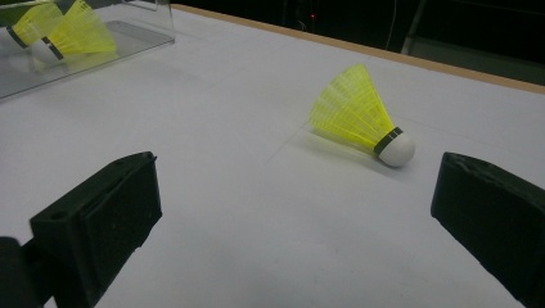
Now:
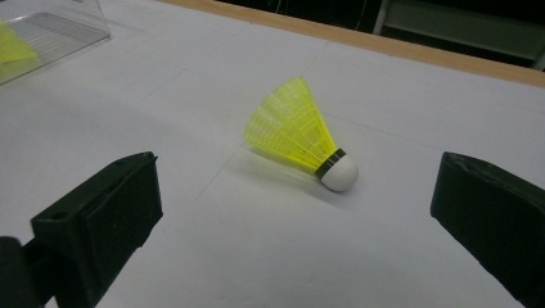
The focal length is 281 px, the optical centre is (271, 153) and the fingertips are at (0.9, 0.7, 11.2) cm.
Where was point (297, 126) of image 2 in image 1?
[361, 103]
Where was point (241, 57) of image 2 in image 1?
[291, 62]
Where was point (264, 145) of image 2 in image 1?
[328, 121]
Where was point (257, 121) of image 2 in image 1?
[326, 97]
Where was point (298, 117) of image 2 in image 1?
[363, 96]
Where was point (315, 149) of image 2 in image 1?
[376, 125]
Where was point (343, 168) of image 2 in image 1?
[402, 143]
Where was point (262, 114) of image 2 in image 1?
[331, 91]
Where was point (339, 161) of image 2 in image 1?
[397, 137]
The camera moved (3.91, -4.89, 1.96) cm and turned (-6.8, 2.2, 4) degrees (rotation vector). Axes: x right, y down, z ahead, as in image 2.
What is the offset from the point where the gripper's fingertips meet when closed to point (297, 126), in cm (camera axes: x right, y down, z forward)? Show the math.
Match in image 1: (361, 103)
Lens distortion: small
Without the rotation = (361, 103) rotated by (6.8, -2.2, -4) degrees = (347, 63)
Disparity in y = 63 - 126 = -63 px
Pixels from centre = 63 - 153 = -90 px
Depth = (focal length * move down - pixels from centre * move ahead) / disparity = (281 * (-4.89) - (-90) * 1.96) / (-63) = (-1374.09 - (-176.4)) / (-63) = -1197.69 / (-63) = 19.0 cm
Right of the camera = (x - centre x) * depth / focal length = (297 - 271) * 19.0 / 281 = 1.8 cm
Down from the camera = (y - centre y) * depth / focal length = (126 - 153) * 19.0 / 281 = -1.8 cm
Offset = (right, down, depth) - fingertips = (1.8, -1.8, 19.0) - (0.9, 0.7, 11.2) = (0.9, -2.5, 7.8) cm
Between the fingers? no
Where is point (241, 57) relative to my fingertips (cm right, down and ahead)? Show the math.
Match in image 1: (291, 62)
Lens distortion: small
Without the rotation = (291, 62) rotated by (6.8, -2.2, -4) degrees = (273, 23)
Disparity in y = 23 - 57 = -34 px
Pixels from centre = 23 - 153 = -130 px
Depth = (focal length * move down - pixels from centre * move ahead) / disparity = (281 * (-4.89) - (-130) * 1.96) / (-34) = (-1374.09 - (-254.8)) / (-34) = -1119.29 / (-34) = 32.9 cm
Right of the camera: about -3.6 cm
Down from the camera: about -11.4 cm
Offset = (right, down, depth) - fingertips = (-3.6, -11.4, 32.9) - (0.9, 0.7, 11.2) = (-4.5, -12.1, 21.7) cm
Between the fingers? no
